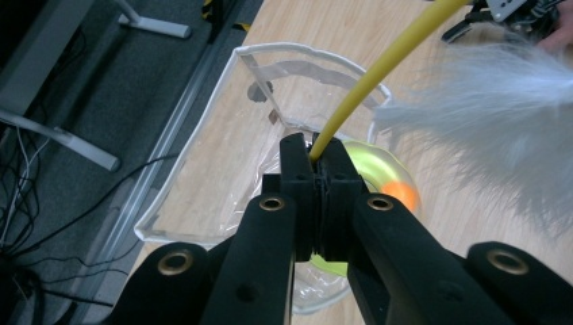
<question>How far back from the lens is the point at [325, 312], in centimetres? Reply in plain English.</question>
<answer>The camera sees the point at [325, 312] at a depth of 41.9 cm.</answer>
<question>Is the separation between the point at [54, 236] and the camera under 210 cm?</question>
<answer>Yes</answer>
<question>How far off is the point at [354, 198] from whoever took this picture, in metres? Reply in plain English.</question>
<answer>In camera coordinates, the point at [354, 198] has a depth of 0.085 m.</answer>
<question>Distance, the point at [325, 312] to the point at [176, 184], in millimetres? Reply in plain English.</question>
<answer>In the real scene, the point at [325, 312] and the point at [176, 184] are separated by 335 mm, point to point.</answer>
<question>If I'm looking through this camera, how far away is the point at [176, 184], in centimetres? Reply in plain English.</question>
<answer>In this image, the depth of the point at [176, 184] is roughly 54.1 cm.</answer>
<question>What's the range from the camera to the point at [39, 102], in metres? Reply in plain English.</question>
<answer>The z-distance from the camera to the point at [39, 102] is 1.644 m.</answer>
